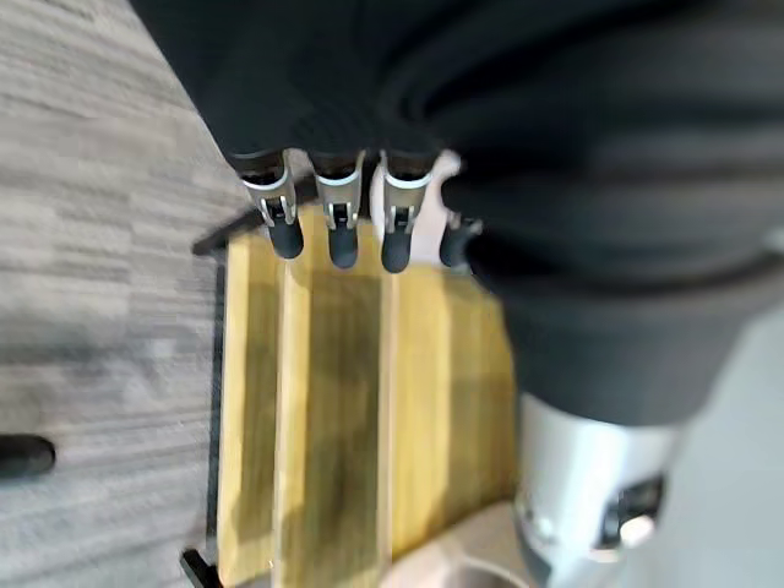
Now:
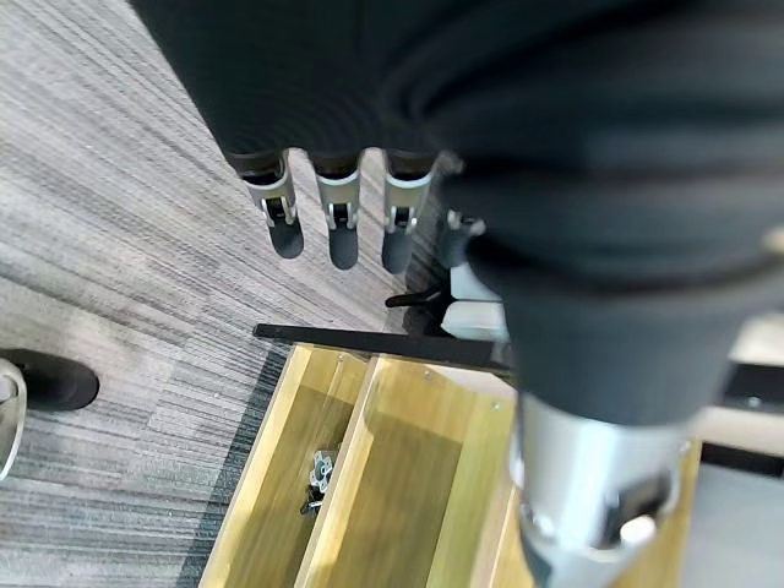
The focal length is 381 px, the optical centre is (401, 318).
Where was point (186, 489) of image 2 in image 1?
[187, 402]
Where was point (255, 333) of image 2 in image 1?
[194, 253]
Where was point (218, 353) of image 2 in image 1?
[166, 281]
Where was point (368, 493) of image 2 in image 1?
[325, 345]
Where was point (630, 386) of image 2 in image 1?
on the gripper
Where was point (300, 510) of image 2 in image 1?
hidden
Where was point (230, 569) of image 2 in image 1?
[245, 447]
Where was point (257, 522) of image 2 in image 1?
[255, 407]
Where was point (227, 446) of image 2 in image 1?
[210, 360]
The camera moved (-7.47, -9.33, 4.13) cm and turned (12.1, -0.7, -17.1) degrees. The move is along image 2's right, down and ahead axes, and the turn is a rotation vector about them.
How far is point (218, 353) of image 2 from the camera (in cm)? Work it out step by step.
Same point in image 1: (166, 281)
Lens distortion: small
Without the rotation = (166, 281) rotated by (-12.1, 0.7, 17.1) degrees = (185, 295)
Shift in y = 295 - 353 = -58 px
Pixels from centre = 295 - 318 = -23 px
Depth = (focal length * move down - pixels from centre * move ahead) / shift = (381 * (-9.33) - (-23) * 4.13) / (-58) = (-3554.73 - (-94.99)) / (-58) = -3459.74 / (-58) = 59.7 cm
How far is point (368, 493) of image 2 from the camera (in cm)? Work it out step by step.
Same point in image 1: (325, 345)
Lens distortion: small
Without the rotation = (325, 345) rotated by (-12.1, 0.7, 17.1) degrees = (311, 403)
Shift in y = 403 - 493 = -90 px
Pixels from centre = 403 - 318 = 85 px
Depth = (focal length * move down - pixels from centre * move ahead) / shift = (381 * (-9.33) - 85 * 4.13) / (-90) = (-3554.73 - 351.05) / (-90) = -3905.78 / (-90) = 43.4 cm
